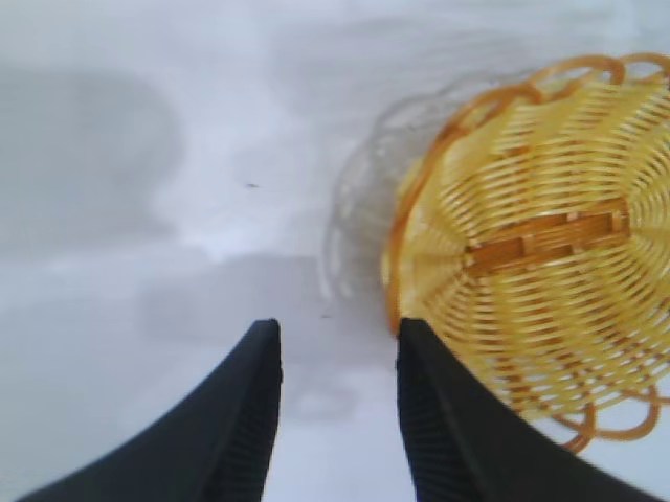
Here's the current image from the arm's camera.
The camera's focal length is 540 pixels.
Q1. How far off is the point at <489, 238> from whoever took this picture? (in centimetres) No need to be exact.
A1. 20 centimetres.

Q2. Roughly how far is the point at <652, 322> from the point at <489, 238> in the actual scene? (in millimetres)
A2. 80 millimetres.

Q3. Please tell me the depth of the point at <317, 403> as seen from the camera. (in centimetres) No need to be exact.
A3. 21 centimetres.

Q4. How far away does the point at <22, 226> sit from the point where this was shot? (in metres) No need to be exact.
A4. 0.17 metres.

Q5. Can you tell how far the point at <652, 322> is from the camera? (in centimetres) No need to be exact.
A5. 22 centimetres.

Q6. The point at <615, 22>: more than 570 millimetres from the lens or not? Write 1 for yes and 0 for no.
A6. 0

